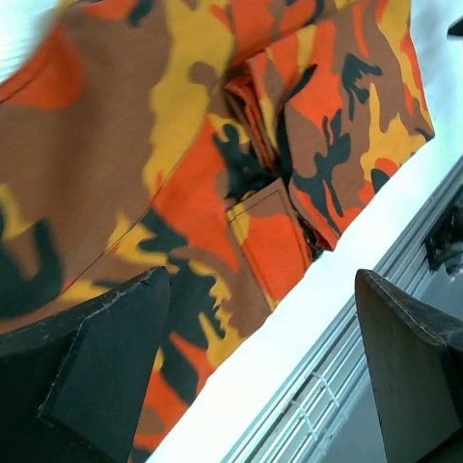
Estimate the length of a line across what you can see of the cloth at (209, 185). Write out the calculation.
Physical size ≈ 25.2 cm
Edge pixels: (45, 40), (305, 271)
Size in the image = √((305 − 45)² + (271 − 40)²) = 348 px
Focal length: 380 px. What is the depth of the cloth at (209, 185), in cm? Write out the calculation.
Depth = focal length × physical size / size in the image = 380 × 25.2 / 348 = 27.5 cm
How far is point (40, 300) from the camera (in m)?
0.195
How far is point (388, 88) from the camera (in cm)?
44.3
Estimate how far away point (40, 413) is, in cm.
7.1
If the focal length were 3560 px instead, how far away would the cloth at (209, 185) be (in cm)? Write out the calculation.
Depth = focal length × physical size / size in the image = 3560 × 25.2 / 348 = 257.8 cm
